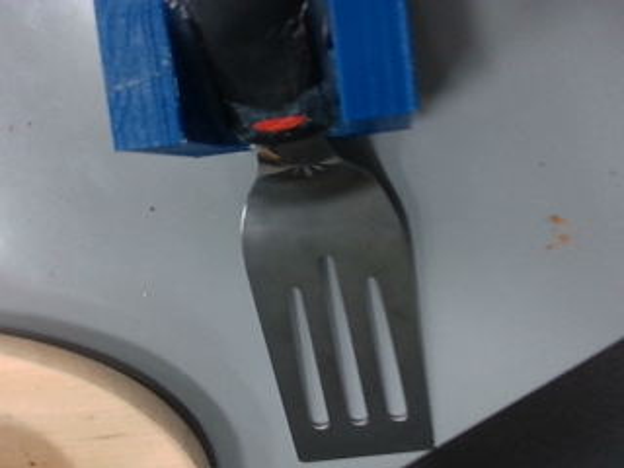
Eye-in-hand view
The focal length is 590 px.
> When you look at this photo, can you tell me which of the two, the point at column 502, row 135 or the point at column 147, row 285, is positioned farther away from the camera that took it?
the point at column 147, row 285
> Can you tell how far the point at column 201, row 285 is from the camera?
~16.2 centimetres
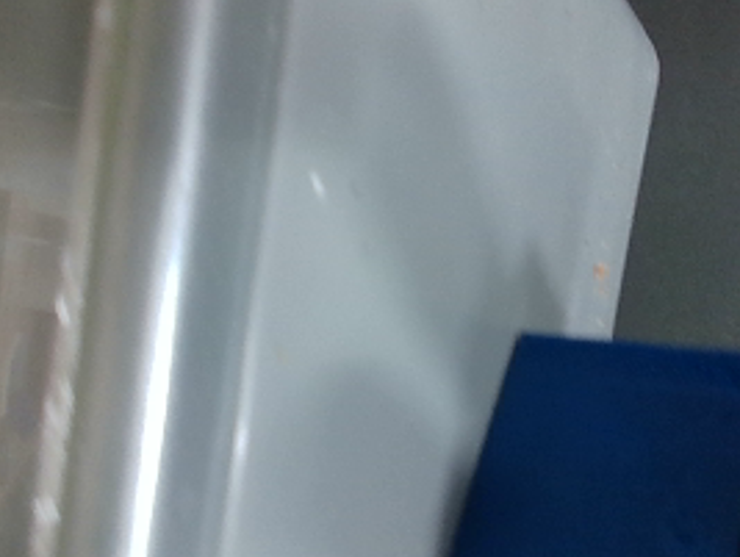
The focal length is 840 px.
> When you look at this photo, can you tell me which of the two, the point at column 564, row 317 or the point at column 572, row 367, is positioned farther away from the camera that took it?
the point at column 564, row 317
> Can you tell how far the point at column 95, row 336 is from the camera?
~6.6 centimetres
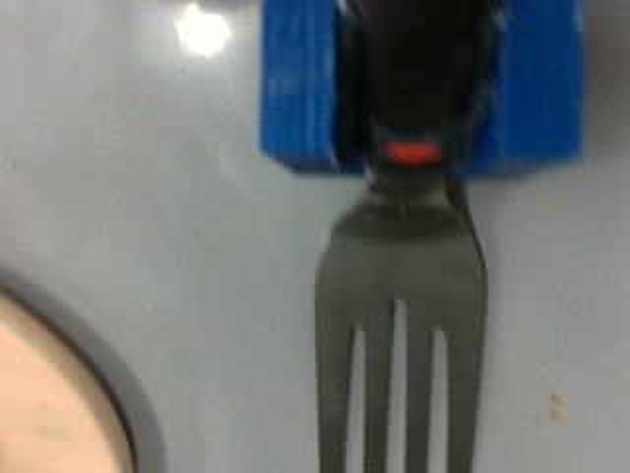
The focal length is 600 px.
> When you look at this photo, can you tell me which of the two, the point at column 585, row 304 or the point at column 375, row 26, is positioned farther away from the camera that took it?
the point at column 585, row 304
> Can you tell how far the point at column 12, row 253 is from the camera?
~16.1 centimetres
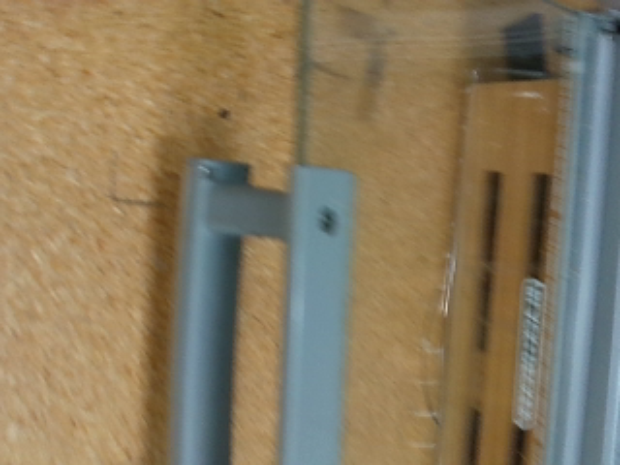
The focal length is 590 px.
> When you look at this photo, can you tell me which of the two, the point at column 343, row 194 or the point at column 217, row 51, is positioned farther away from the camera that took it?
the point at column 217, row 51
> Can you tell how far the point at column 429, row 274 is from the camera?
~30.5 centimetres
